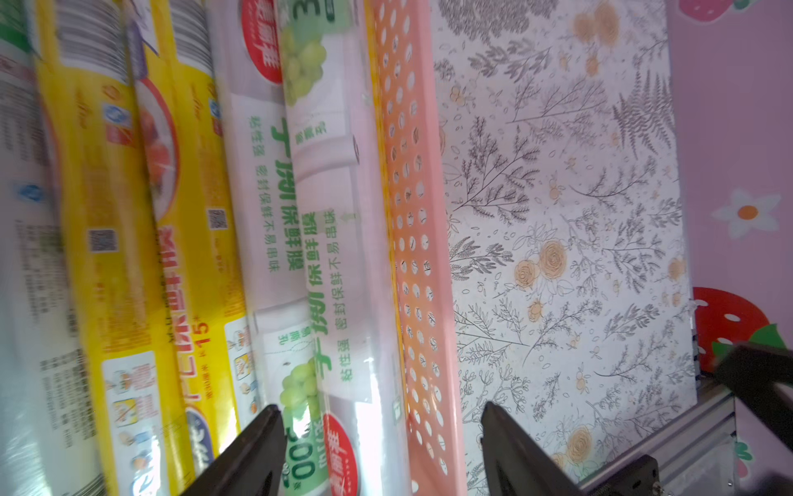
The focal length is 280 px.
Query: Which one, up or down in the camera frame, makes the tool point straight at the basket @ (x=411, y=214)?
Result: Up
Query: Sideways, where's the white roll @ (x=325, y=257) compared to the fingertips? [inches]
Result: Left: 1.3 inches
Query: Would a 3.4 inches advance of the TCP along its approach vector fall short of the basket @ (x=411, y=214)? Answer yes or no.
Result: Yes
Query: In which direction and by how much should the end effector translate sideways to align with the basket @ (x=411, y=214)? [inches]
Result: Right: 0.6 inches
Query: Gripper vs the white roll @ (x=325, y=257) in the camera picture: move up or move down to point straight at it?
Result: Up
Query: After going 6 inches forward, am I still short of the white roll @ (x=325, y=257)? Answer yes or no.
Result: No
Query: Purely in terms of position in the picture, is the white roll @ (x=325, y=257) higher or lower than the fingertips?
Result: Higher
